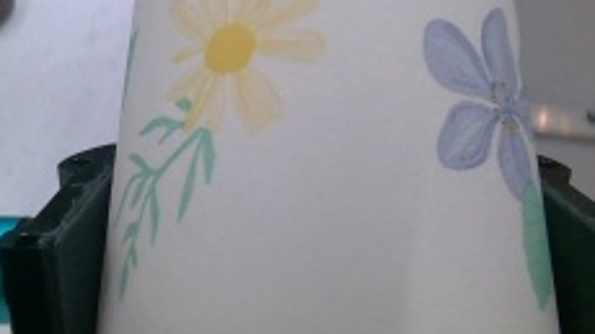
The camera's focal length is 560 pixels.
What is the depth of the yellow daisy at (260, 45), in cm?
6.8
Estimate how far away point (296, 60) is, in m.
0.064
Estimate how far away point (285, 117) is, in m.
0.063
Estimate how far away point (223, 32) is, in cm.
6.8
